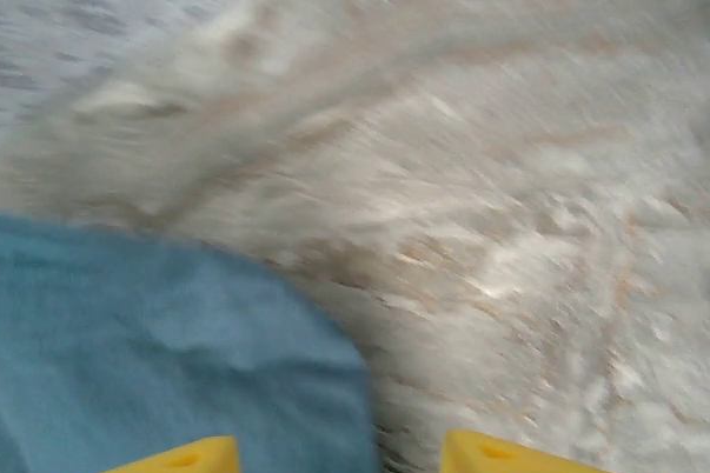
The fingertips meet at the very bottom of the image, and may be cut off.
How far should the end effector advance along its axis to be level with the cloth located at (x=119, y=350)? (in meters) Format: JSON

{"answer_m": 0.209}

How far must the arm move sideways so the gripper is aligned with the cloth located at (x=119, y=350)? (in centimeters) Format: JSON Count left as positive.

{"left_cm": 15.5}

